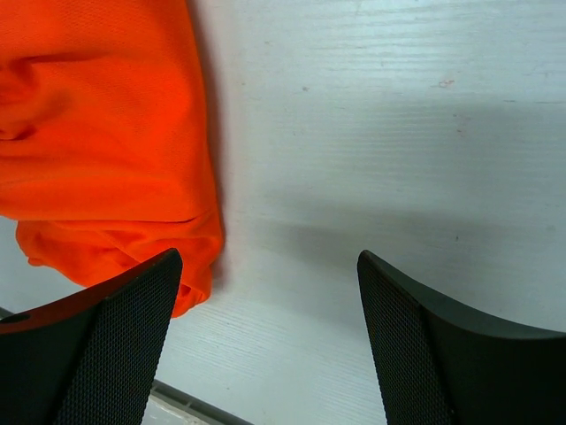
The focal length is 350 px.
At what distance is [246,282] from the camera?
24.3 cm

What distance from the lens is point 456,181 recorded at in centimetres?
15.7

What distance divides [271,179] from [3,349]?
15.5cm

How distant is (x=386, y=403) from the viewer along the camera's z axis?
110 mm

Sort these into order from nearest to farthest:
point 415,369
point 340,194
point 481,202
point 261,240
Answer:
point 415,369 < point 481,202 < point 340,194 < point 261,240

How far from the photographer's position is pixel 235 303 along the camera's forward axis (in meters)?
0.26

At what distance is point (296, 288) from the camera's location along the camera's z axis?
225mm

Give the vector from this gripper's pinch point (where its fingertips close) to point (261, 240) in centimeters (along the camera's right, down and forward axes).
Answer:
(-0.8, -0.3, 7.2)

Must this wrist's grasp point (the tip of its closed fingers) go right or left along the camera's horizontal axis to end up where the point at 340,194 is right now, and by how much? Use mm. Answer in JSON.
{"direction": "right", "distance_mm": 36}

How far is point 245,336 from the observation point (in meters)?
0.27

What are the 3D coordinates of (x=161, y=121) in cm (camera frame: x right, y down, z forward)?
(-6.4, -5.1, 18.1)

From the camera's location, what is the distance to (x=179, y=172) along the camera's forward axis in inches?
7.45

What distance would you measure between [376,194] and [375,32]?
0.07 m

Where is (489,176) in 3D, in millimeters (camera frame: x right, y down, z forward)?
(90, -18, 150)

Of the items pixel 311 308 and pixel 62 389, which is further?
pixel 311 308

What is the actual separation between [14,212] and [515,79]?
11.87 inches

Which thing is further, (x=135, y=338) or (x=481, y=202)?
(x=481, y=202)

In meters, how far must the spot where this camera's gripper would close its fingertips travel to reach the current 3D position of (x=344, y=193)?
0.06

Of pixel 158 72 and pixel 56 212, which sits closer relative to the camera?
pixel 158 72

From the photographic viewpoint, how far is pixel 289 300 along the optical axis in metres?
0.23

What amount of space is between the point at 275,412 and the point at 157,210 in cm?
20.5

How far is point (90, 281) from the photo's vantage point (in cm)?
26.9

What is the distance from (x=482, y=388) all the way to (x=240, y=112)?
0.551ft

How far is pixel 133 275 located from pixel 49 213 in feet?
0.54

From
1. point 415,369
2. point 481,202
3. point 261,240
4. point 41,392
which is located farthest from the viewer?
point 261,240

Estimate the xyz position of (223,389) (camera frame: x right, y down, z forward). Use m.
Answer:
(-0.056, 0.156, 0.316)

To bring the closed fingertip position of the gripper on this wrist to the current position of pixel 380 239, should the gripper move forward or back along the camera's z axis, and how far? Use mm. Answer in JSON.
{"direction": "forward", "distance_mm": 36}
